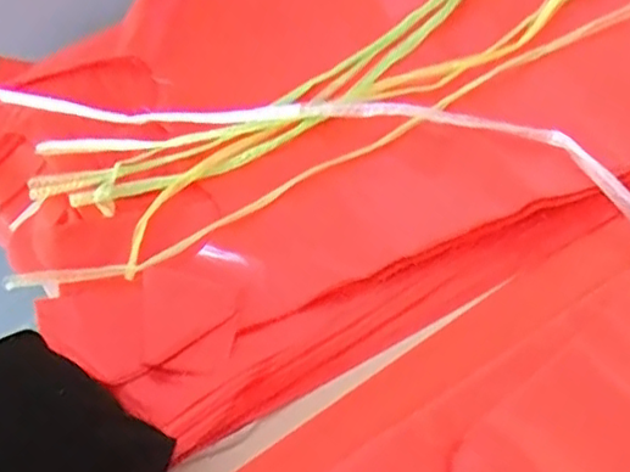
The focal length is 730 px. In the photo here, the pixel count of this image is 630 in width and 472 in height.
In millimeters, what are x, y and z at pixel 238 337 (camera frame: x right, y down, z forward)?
(-46, 61, 443)

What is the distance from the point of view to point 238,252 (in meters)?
0.47

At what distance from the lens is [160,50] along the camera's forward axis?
58.7 centimetres

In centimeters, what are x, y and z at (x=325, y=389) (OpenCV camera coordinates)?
(0.6, 9.1, 43.6)

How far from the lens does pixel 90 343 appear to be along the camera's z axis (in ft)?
1.42

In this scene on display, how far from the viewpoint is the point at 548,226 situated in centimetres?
47.9

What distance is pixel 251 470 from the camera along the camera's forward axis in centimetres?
41.4

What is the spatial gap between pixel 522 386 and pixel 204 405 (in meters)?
0.18

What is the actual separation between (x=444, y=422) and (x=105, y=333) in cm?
20.5

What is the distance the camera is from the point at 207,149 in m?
0.52

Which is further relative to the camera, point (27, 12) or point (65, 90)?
point (27, 12)

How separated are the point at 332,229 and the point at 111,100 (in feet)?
0.69

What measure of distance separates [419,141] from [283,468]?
9.23 inches

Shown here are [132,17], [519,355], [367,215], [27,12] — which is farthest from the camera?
[27,12]

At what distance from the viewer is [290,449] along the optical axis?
419 mm

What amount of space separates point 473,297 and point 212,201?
0.602ft

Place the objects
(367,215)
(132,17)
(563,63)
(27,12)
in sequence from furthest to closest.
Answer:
(27,12)
(132,17)
(563,63)
(367,215)

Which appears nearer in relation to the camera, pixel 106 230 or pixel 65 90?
pixel 106 230

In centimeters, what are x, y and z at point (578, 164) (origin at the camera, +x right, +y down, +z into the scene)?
(17.4, -4.7, 49.1)

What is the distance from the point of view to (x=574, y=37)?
0.54 m

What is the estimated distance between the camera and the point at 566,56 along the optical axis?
21.22 inches

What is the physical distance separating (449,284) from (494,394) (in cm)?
7.5

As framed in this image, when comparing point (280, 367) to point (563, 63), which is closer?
point (280, 367)
